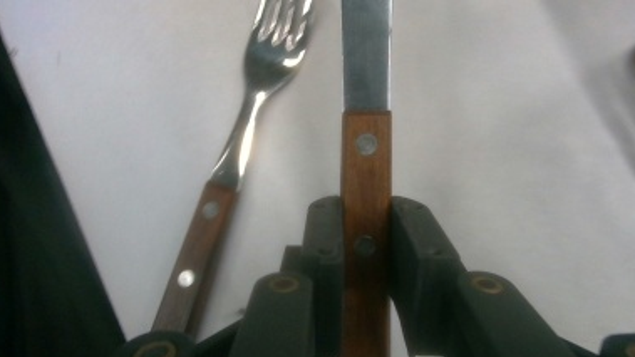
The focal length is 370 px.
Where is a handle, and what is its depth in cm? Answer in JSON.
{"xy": [191, 274], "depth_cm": 14.1}
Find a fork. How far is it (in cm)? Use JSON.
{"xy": [277, 42], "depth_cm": 15.7}
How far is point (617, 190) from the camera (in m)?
0.150
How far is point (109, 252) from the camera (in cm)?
14.6
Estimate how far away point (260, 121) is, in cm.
15.3
